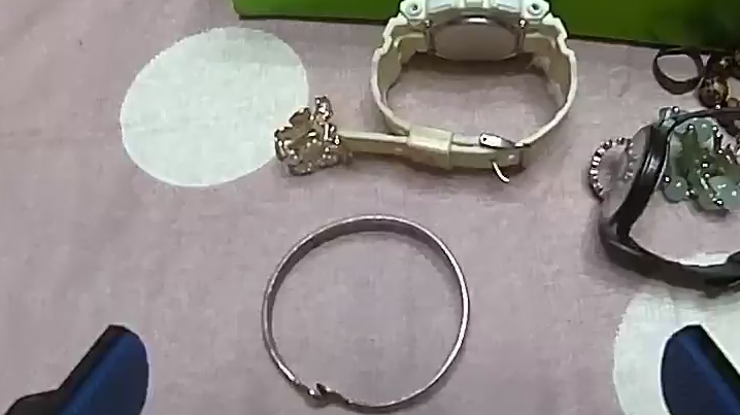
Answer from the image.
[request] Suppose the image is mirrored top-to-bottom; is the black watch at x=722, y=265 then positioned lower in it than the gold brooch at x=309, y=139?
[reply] no
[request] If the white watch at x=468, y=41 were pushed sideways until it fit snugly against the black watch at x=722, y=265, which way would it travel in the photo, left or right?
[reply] right
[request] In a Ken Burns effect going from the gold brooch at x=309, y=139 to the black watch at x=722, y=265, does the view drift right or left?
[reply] right
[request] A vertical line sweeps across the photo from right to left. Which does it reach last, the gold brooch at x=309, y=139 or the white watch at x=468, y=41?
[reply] the gold brooch
